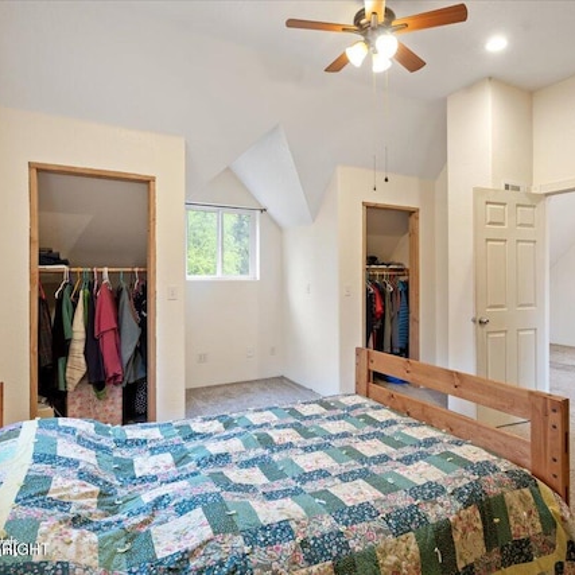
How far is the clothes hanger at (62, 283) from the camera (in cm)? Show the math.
Edges: (68, 266), (57, 298)
Physical size ≈ 25.3 cm
Size in pixels = √((68 - 57)² + (298 - 266)²) = 34 px
Focal length ≈ 410 px
Depth = focal length × physical size / size in pixels = 410 × 25.3 / 34 = 305.1 cm
